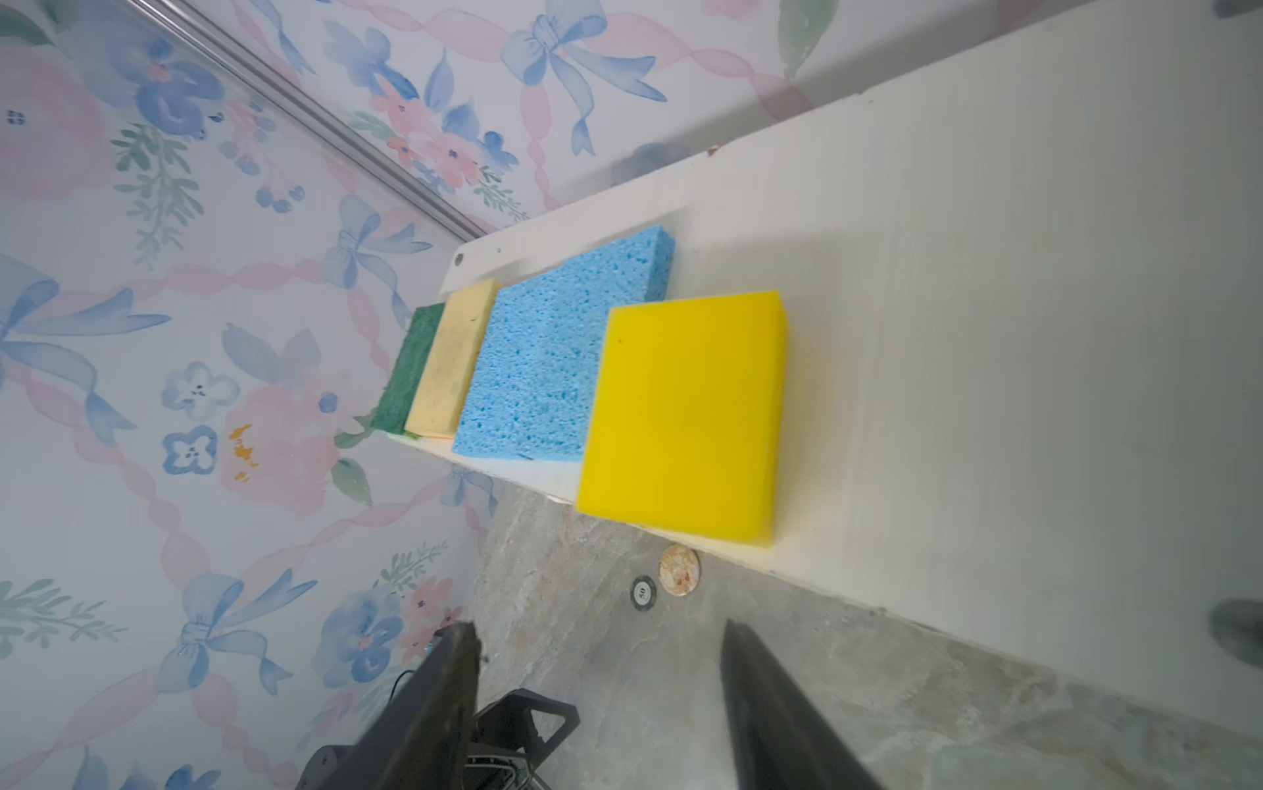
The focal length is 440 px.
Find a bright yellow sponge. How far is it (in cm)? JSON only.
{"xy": [691, 385], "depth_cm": 16.7}
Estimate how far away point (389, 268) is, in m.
0.760
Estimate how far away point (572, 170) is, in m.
0.629
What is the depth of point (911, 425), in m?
0.141
